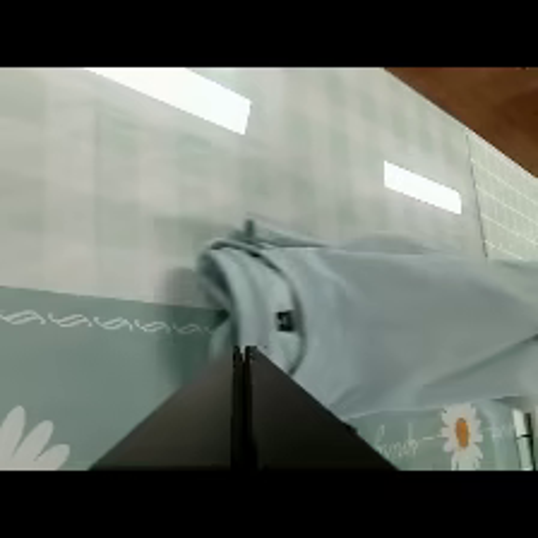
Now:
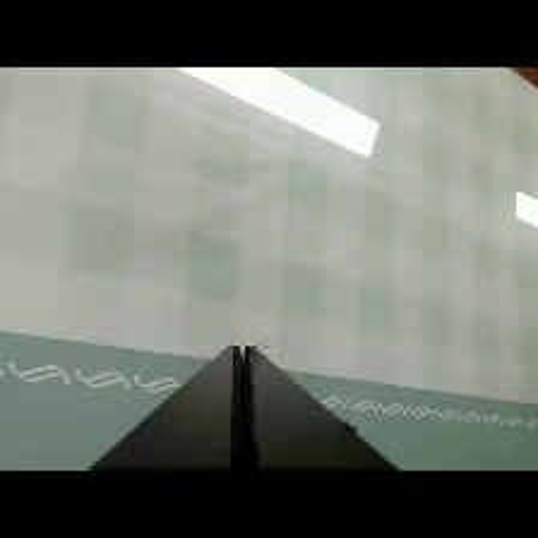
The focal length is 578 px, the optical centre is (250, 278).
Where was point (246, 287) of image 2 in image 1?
[55, 219]
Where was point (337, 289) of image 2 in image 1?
[154, 221]
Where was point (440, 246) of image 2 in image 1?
[259, 183]
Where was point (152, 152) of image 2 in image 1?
out of view
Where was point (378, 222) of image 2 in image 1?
[194, 160]
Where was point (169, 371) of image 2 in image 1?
out of view
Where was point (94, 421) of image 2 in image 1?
out of view
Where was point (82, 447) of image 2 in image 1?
out of view
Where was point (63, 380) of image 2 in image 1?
out of view
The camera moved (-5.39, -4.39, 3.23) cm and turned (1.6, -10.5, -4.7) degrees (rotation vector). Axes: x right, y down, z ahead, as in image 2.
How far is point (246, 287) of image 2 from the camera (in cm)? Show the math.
In image 1: (55, 219)
Lens distortion: small
Corrected for the turn = (55, 219) rotated by (-1.6, 10.5, 4.7) degrees = (172, 227)
Disparity in x = 172 - 246 = -74 px
Pixels from centre = 172 - 250 = -78 px
Depth = (focal length * move right - pixels from centre * move ahead) / disparity = (578 * (-5.39) - (-78) * 3.23) / (-74) = (-3115.42 - (-251.94)) / (-74) = -2863.48 / (-74) = 38.7 cm
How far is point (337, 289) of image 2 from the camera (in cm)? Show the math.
In image 1: (154, 221)
Lens distortion: small
Corrected for the turn = (154, 221) rotated by (-1.6, 10.5, 4.7) degrees = (265, 235)
Disparity in x = 265 - 337 = -72 px
Pixels from centre = 265 - 250 = 15 px
Depth = (focal length * move right - pixels from centre * move ahead) / disparity = (578 * (-5.39) - 15 * 3.23) / (-72) = (-3115.42 - 48.45) / (-72) = -3163.87 / (-72) = 43.9 cm
